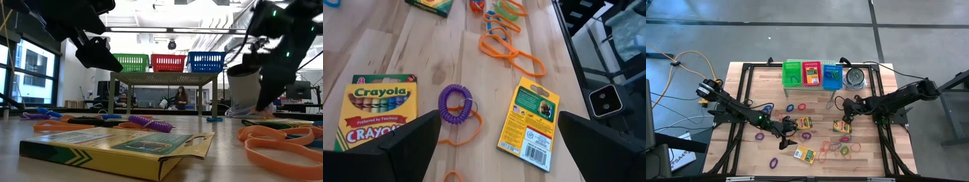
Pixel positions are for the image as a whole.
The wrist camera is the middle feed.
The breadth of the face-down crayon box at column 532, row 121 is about 0.072m.
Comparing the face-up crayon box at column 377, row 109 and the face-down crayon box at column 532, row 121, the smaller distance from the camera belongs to the face-up crayon box.
